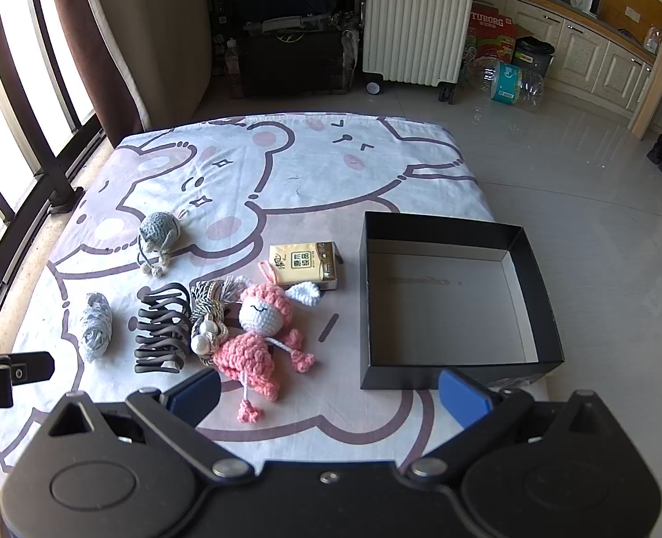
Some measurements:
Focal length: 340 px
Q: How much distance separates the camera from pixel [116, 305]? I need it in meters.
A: In camera coordinates, pixel [116, 305] has a depth of 0.376 meters.
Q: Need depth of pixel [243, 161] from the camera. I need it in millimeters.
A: From where the picture was taken, pixel [243, 161] is about 546 millimeters away.
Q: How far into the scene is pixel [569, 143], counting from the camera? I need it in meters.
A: Pixel [569, 143] has a depth from the camera of 0.988 meters.
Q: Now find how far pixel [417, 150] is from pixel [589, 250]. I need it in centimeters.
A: Measured in 3D, the distance from pixel [589, 250] to pixel [417, 150] is 53.3 centimeters.
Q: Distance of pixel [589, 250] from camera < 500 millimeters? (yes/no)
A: No.
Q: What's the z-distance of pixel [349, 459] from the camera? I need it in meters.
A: From the viewpoint of this photo, pixel [349, 459] is 0.281 meters away.
